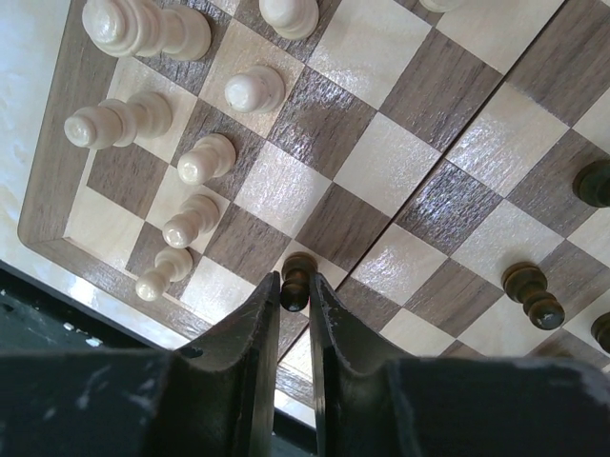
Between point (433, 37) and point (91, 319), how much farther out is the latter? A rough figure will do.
12 cm
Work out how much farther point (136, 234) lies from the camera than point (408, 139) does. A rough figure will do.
4 cm
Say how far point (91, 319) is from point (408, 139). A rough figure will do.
22 cm
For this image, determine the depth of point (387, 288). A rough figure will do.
16 cm
